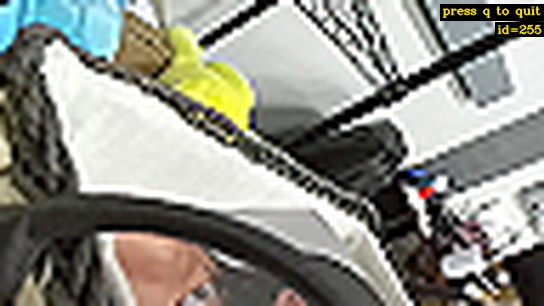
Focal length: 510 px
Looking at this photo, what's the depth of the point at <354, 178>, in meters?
1.16 m
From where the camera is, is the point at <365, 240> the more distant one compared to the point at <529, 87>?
no
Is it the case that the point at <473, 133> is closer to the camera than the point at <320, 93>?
no
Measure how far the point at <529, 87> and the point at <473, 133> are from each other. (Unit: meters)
0.28 m
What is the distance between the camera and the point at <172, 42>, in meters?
0.87 m
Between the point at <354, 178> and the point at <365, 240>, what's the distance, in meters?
0.65 m
